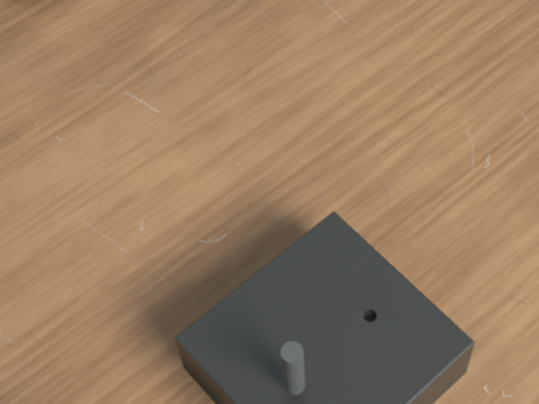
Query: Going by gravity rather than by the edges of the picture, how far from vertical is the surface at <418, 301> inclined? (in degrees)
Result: 90
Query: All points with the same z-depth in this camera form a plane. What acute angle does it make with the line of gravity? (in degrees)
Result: 59
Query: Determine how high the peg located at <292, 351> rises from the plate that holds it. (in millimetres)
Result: 25
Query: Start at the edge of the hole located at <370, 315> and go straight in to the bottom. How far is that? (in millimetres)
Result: 4
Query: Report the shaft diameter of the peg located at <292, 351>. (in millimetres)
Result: 6
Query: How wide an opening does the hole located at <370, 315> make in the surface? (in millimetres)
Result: 4
